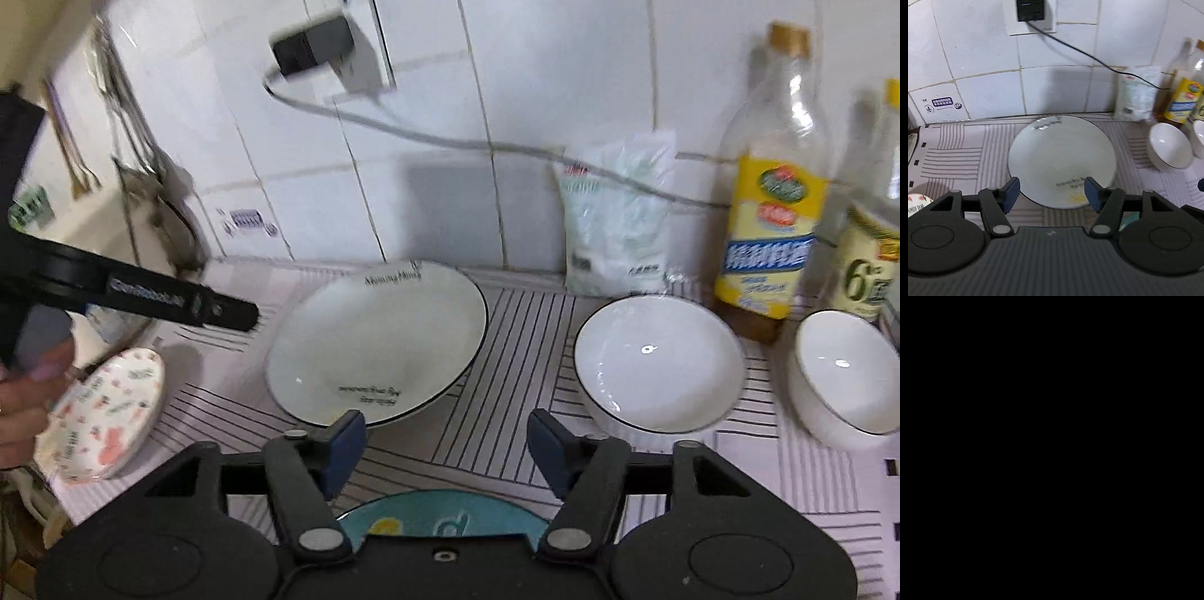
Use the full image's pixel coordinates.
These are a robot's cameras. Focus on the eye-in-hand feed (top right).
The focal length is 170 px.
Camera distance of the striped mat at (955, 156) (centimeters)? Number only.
31.6
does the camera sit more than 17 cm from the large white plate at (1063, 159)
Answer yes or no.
Yes
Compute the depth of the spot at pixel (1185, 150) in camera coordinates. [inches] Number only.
12.7
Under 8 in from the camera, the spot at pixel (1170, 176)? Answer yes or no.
No
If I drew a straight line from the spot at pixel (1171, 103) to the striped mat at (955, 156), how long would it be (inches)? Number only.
20.8
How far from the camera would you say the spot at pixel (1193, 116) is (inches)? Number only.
14.4
